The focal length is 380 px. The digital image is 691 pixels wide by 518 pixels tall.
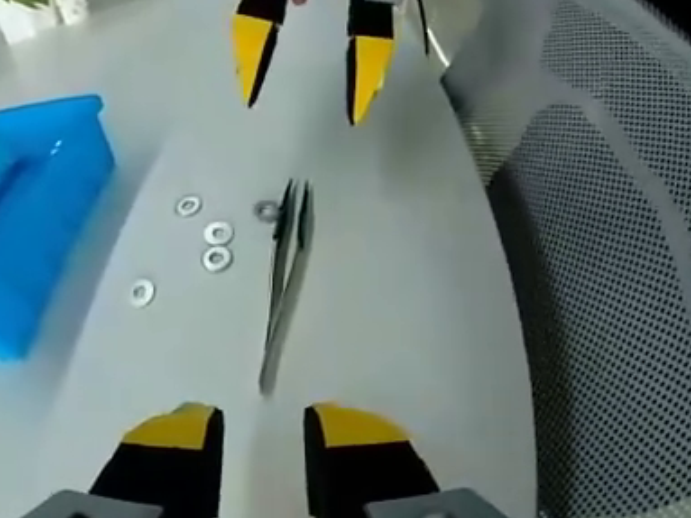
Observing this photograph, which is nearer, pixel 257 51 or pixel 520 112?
pixel 257 51

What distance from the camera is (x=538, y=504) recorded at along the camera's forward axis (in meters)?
0.146

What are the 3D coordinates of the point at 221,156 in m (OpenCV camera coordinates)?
(-0.079, -0.067, 0.231)

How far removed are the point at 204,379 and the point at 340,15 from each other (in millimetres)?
433

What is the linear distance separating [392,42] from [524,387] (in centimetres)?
18.0

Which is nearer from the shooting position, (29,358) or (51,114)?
(29,358)

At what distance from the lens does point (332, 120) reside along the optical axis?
0.861 ft

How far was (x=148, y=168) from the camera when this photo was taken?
8.66 inches

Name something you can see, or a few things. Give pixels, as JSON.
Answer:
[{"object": "mesh chair", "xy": [652, 251]}, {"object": "blue container", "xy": [2, 224]}]

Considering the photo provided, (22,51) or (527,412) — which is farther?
(22,51)

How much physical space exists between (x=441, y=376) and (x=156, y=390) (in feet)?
0.410

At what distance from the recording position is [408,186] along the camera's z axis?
228 millimetres

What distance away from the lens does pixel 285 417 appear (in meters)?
0.145

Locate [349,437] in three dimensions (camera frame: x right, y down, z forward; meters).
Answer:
(0.003, 0.048, 0.095)

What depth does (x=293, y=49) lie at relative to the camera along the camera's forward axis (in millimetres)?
331

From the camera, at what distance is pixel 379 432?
9.8 cm

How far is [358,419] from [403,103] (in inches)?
9.80

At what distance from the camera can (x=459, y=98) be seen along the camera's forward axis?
312 mm
